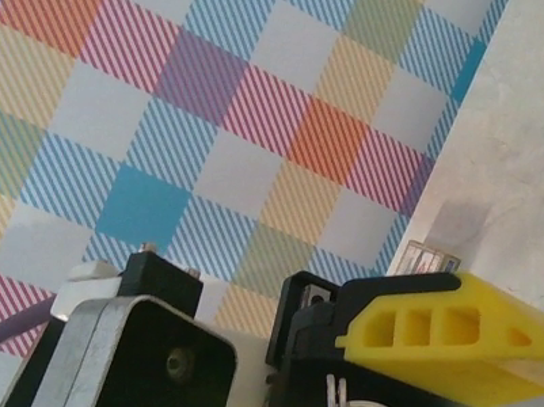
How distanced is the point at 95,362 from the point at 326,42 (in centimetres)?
62.1

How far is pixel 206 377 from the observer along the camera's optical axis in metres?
0.144

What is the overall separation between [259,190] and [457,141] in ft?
0.817

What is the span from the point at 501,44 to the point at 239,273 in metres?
0.420

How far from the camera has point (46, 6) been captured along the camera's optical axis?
63.2 centimetres

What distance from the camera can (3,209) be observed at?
63.7 centimetres

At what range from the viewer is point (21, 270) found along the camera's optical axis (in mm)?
645

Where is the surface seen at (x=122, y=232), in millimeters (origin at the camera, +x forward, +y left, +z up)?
(660, 177, -36)

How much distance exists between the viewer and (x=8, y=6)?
0.626 metres

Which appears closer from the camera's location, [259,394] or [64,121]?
[259,394]

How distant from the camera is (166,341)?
0.442ft

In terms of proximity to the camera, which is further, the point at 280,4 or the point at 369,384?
the point at 280,4

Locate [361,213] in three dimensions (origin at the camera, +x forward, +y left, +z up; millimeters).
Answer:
(709, -121, -14)

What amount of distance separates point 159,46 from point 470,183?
1.274 feet

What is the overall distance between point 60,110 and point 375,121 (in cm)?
37.9

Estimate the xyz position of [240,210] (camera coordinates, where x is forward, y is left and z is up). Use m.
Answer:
(0.682, 0.038, -0.010)

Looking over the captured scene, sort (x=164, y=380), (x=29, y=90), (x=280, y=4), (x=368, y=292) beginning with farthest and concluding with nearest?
(x=280, y=4)
(x=29, y=90)
(x=368, y=292)
(x=164, y=380)

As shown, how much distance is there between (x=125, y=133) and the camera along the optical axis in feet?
2.146

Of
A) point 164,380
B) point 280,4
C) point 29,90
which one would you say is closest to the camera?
point 164,380

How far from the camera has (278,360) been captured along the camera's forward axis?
17.9cm

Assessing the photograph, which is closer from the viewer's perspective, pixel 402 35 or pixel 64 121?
pixel 64 121

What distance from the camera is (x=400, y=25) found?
0.701 m

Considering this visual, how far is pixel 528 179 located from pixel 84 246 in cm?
49.5
